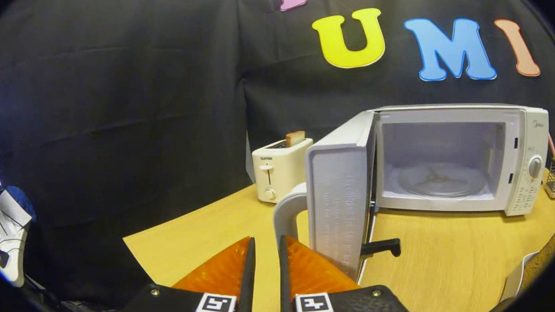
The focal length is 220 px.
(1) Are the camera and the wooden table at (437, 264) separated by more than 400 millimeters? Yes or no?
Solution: no
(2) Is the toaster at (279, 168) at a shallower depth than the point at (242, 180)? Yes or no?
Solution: yes
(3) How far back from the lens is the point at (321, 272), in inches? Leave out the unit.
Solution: 3.8
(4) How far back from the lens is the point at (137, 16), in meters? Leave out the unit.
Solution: 0.590
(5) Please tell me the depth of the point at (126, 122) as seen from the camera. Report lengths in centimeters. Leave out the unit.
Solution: 67.9
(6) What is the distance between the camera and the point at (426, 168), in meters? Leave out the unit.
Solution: 0.438
